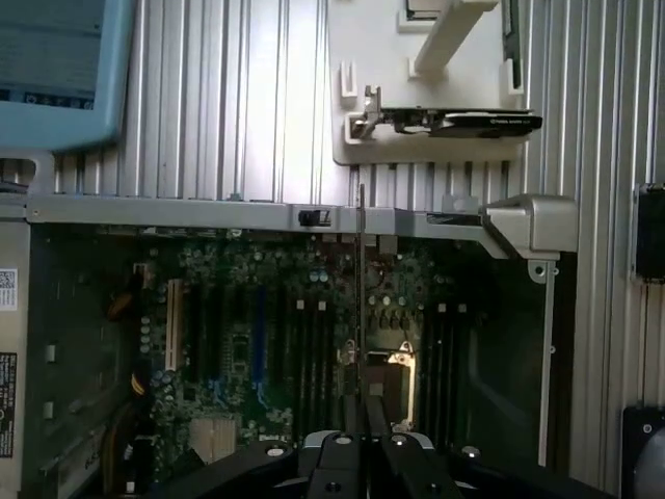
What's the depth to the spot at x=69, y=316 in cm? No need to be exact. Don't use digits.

Twenty-nine centimetres.

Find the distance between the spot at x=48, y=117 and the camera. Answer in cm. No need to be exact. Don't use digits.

Thirty-seven centimetres.

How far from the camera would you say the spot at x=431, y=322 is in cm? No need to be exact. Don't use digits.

Forty-one centimetres.

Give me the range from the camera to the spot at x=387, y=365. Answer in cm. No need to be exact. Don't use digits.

Forty-one centimetres.

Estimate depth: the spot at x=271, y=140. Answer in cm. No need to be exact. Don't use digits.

Forty-two centimetres.

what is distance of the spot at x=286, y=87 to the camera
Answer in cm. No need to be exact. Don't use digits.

Forty-two centimetres.

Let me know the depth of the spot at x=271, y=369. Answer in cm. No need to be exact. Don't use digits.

Forty centimetres.

